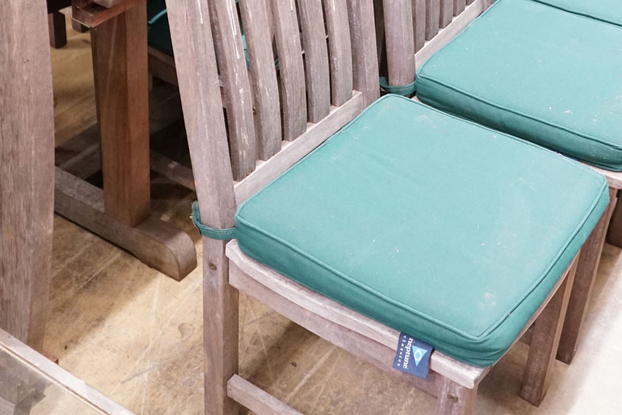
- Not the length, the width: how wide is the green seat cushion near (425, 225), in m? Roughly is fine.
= 0.37
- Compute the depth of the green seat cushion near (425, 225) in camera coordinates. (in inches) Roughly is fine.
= 84
